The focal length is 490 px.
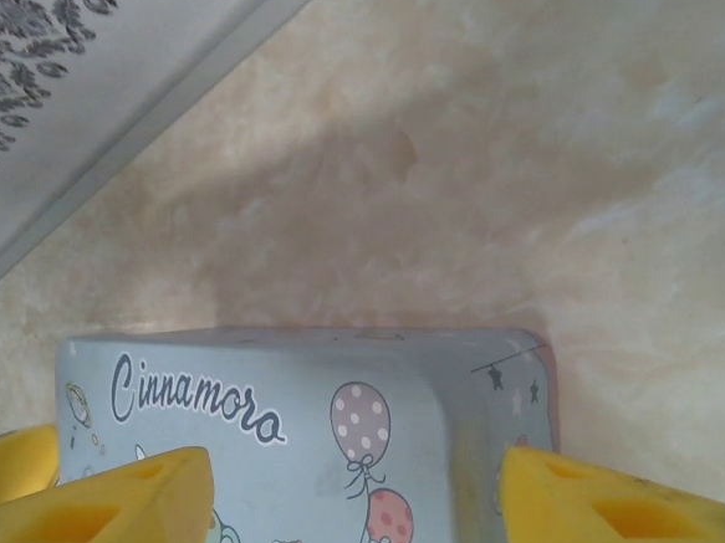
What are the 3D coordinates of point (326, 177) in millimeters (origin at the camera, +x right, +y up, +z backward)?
(-15, 39, -205)

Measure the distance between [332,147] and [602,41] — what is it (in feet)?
0.337

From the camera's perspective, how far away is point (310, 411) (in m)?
0.113

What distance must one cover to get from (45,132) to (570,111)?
0.326m

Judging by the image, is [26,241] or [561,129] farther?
[26,241]

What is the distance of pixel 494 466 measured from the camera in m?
0.107

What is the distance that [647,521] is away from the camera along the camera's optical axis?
71 millimetres

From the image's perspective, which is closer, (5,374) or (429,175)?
(429,175)

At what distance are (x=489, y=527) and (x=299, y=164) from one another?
0.161m

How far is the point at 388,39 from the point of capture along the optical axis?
18.8cm

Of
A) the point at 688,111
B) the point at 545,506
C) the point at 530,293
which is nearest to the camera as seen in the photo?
the point at 545,506

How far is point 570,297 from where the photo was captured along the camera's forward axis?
0.485 feet

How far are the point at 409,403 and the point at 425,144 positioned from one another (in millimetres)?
108

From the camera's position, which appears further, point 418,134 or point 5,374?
point 5,374

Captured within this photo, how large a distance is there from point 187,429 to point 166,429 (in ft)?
0.035

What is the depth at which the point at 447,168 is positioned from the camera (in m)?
0.173

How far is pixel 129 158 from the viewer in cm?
30.1

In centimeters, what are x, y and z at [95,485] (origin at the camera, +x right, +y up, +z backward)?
(-4.1, -3.3, -7.3)

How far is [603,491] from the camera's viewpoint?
0.234 feet

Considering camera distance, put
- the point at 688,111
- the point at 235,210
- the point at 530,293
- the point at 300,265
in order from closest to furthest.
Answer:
the point at 688,111, the point at 530,293, the point at 300,265, the point at 235,210

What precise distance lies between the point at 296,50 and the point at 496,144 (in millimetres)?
106

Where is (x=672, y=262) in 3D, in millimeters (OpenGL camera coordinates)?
(83, 2, -132)

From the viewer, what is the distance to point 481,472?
102 mm
